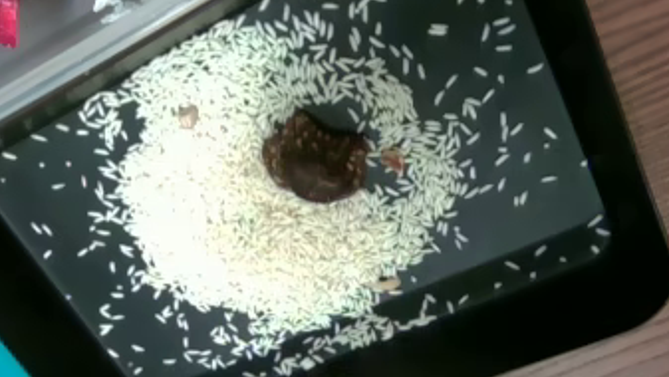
What's the distance from my viewpoint to the surface at column 356, row 143 (centimetres)? A rough figure will do. Answer: Around 27 centimetres.
Are the camera and the black tray seen at column 584, row 294 less than 70 centimetres apart? Answer: Yep.
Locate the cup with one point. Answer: Not in view.
Could you estimate how far the surface at column 76, row 129 is from the camera (centimetres)? A rough figure will do. Answer: Around 28 centimetres.
